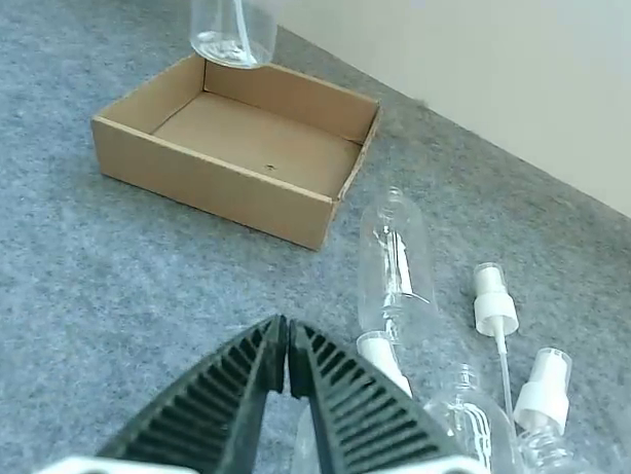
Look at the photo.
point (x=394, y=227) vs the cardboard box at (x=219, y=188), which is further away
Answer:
point (x=394, y=227)
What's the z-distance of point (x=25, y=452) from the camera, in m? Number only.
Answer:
0.178
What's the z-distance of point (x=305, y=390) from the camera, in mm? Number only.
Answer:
111
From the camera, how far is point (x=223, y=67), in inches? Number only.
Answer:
15.2
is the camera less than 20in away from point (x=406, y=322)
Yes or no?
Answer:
Yes.
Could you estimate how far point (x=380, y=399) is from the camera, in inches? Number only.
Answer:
3.7
